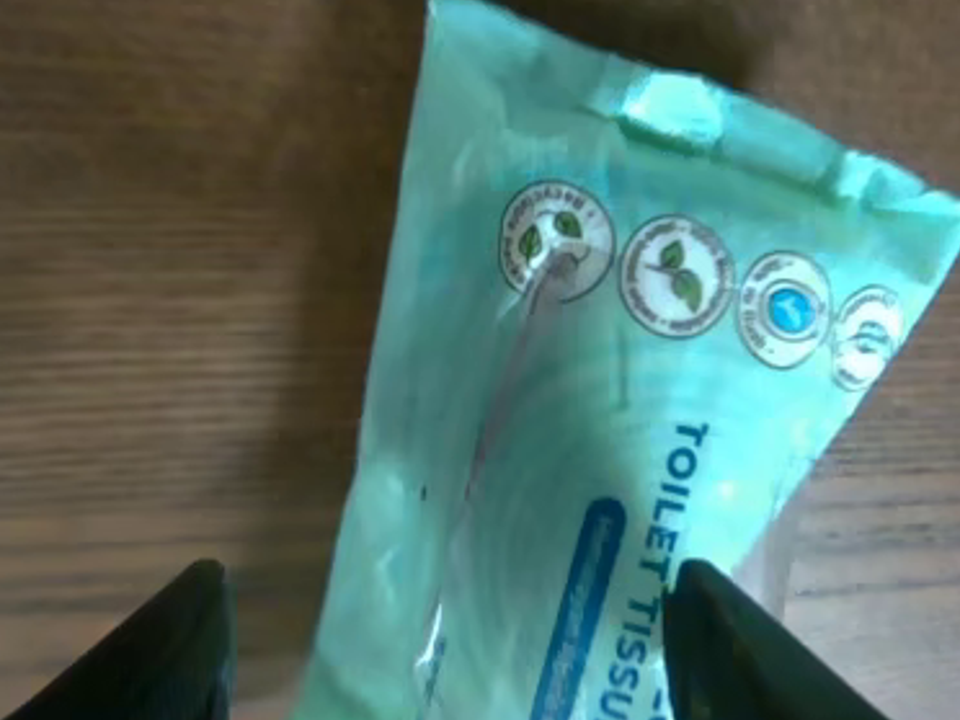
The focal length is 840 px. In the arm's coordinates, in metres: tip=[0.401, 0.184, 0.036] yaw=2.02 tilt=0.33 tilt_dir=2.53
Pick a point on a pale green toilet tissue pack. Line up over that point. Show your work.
Pale green toilet tissue pack: at (654, 434)
Spot straight below the gripper: (404, 545)
Gap right in the image ≈ 0.026 m
Gap up in the image ≈ 0.019 m
Image right, in the arm's axes = (cos(yaw), sin(yaw)) = (cos(2.02), sin(2.02)) = (-0.434, 0.901)
Image up, in the arm's axes = (-sin(yaw), cos(yaw)) = (-0.901, -0.434)
Move = gap right × image right + gap up × image up = 0.026 × (-0.434, 0.901) + 0.019 × (-0.901, -0.434) = (-0.028, 0.015) m
New position = tip + move = (0.401, 0.184) + (-0.028, 0.015) = (0.373, 0.199) m
Length of the move = √((-0.028)² + 0.015²) = 0.032 m
Lined up to begin with (within 0.02 m)? 0.032 ≥ 0.02, so no
